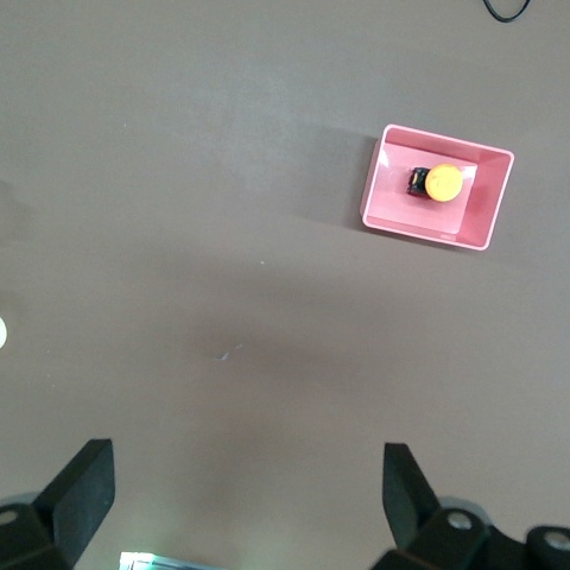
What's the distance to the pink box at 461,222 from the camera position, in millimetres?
572 millimetres
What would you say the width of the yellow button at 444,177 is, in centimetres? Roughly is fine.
4 centimetres
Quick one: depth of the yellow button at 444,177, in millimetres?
472 millimetres
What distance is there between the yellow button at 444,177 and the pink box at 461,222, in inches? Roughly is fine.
5 inches
